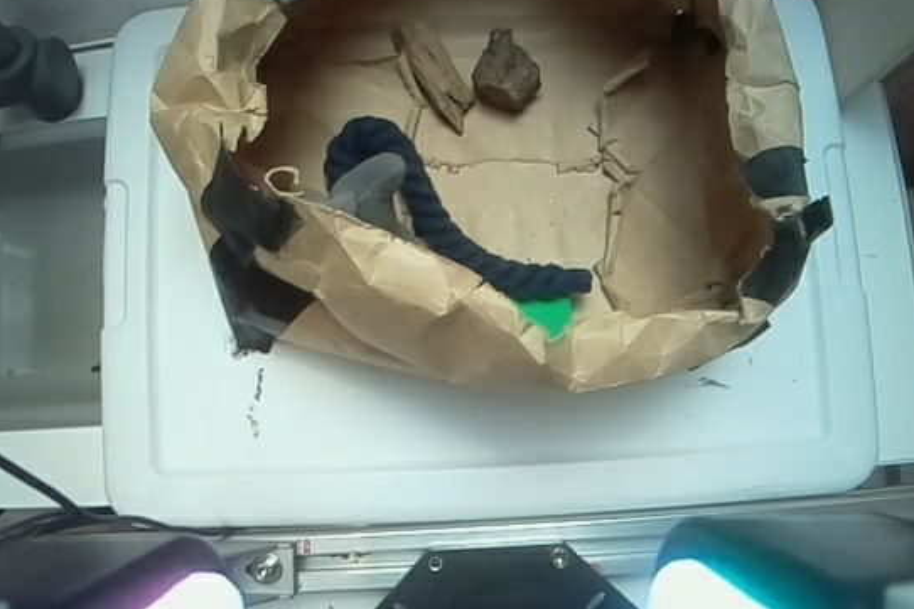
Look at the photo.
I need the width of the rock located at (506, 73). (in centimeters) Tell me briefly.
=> The breadth of the rock located at (506, 73) is about 3.5 cm.
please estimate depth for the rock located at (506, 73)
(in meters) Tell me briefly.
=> The distance from the camera to the rock located at (506, 73) is 0.283 m.
